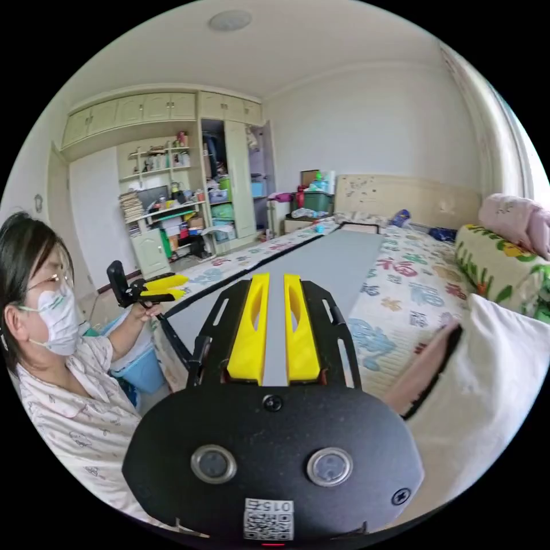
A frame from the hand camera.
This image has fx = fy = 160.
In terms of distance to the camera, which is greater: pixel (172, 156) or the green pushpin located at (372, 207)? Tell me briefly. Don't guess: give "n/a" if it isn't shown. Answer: n/a
Guess how far pixel (152, 269) is from the lens. (in metres) Tell me briefly. Answer: Approximately 3.00 m.
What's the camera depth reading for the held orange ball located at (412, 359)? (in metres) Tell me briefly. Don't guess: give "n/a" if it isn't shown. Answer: n/a
